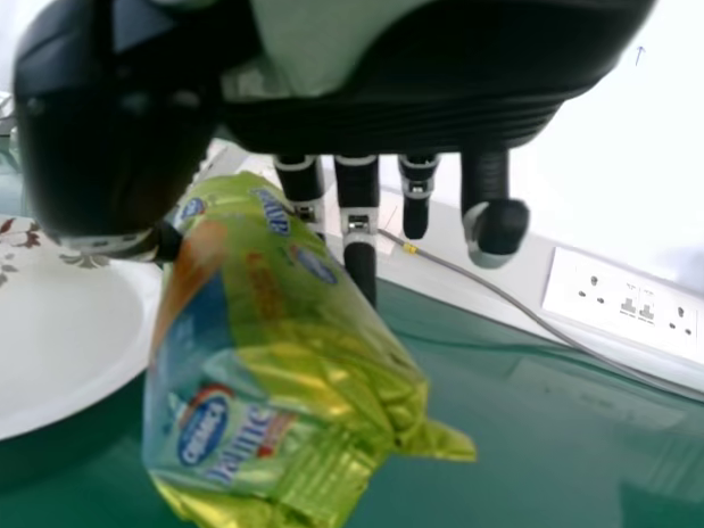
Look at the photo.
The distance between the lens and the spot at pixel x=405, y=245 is 0.445 meters.
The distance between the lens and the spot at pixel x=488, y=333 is 0.393 meters.
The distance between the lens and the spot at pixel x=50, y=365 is 0.190 meters.
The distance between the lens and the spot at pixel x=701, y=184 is 0.385 meters.
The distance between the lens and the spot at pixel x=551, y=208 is 0.457 meters.
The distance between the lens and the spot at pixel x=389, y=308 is 0.392 meters.
